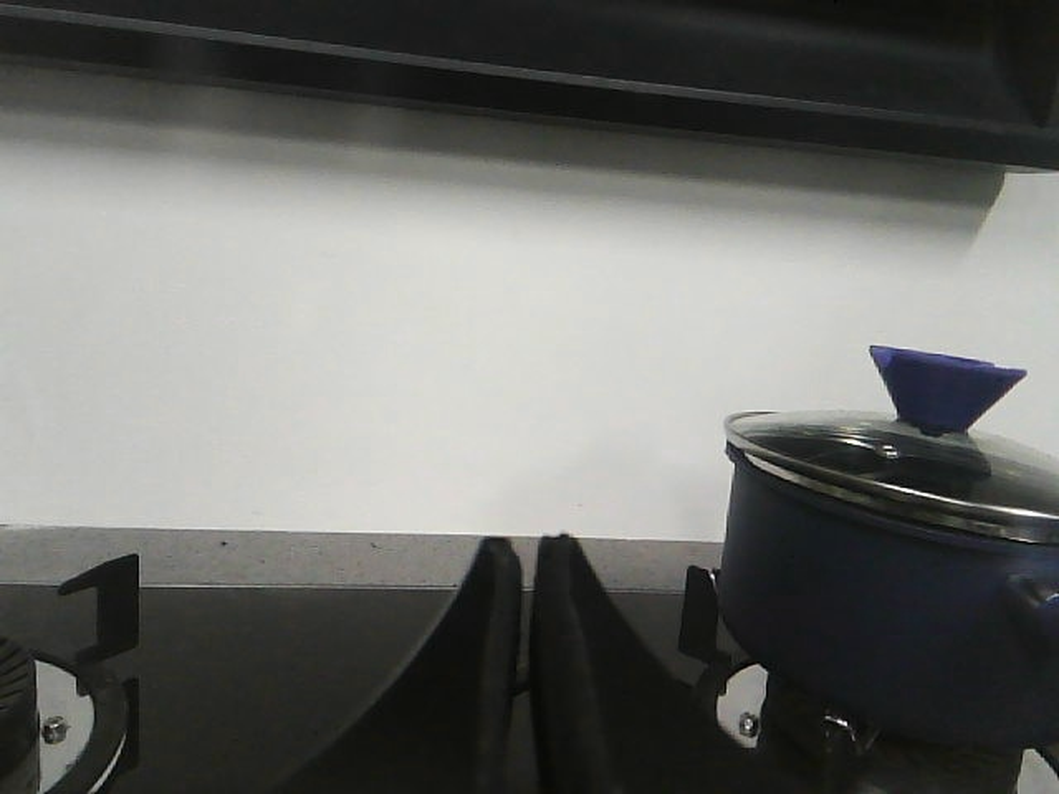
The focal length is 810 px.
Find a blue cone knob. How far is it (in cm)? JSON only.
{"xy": [945, 382], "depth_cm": 33.0}
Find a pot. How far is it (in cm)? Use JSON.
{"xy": [892, 596], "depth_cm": 29.6}
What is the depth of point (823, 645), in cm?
31.6
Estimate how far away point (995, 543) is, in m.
0.28
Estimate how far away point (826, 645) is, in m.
0.32
